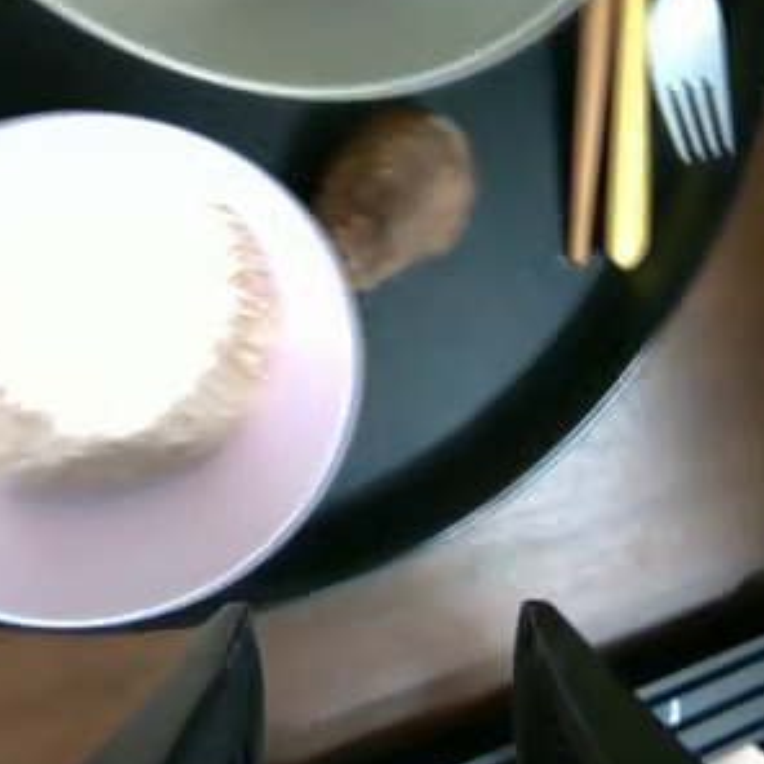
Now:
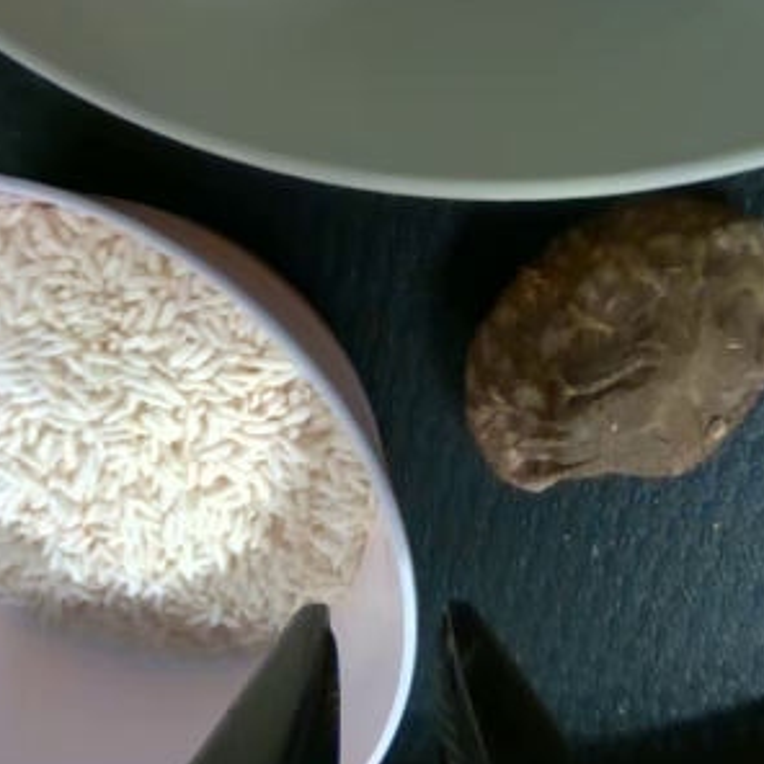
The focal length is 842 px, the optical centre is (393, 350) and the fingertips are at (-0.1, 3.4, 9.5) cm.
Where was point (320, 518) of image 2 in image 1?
[250, 336]
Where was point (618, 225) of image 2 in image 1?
[379, 122]
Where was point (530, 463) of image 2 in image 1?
[367, 259]
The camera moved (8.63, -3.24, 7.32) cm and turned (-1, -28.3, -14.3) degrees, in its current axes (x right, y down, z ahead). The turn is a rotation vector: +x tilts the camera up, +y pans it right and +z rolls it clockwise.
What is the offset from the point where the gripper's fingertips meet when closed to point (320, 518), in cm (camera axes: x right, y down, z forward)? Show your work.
Match in image 1: (250, 336)
Lens distortion: small
Corrected for the turn = (250, 336) rotated by (1, 28.3, 14.3) degrees = (683, 338)
Parallax in x = 683 - 320 = 363 px
Pixels from centre = 683 - 393 = 290 px
Depth = (focal length × move right - pixels from centre × move ahead) / parallax = (842 × 8.63 - 290 × 7.32) / 363 = (7266.46 - 2122.8) / 363 = 5143.66 / 363 = 14.2 cm
Right of the camera = (x - centre x) × depth / focal length = (320 - 393) × 14.2 / 842 = -1.2 cm
Down from the camera = (y - centre y) × depth / focal length = (518 - 350) × 14.2 / 842 = 2.8 cm
From the fingertips = (right, down, depth) - fingertips = (-1.2, 2.8, 14.2) - (-0.1, 3.4, 9.5) = (-1.1, -0.6, 4.7) cm
Between the fingers? no
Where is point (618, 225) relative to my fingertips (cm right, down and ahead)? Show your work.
Match in image 1: (379, 122)
Lens distortion: small
Corrected for the turn = (379, 122) rotated by (1, 28.3, 14.3) degrees = (898, 134)
Parallax in x = 898 - 618 = 280 px
Pixels from centre = 898 - 393 = 505 px
Depth = (focal length × move right - pixels from centre × move ahead) / parallax = (842 × 8.63 - 505 × 7.32) / 280 = (7266.46 - 3696.6) / 280 = 3569.86 / 280 = 12.7 cm
Right of the camera = (x - centre x) × depth / focal length = (618 - 393) × 12.7 / 842 = 3.4 cm
Down from the camera = (y - centre y) × depth / focal length = (225 - 350) × 12.7 / 842 = -1.9 cm
From the fingertips = (right, down, depth) - fingertips = (3.4, -1.9, 12.7) - (-0.1, 3.4, 9.5) = (3.5, -5.3, 3.2) cm
Between the fingers? no
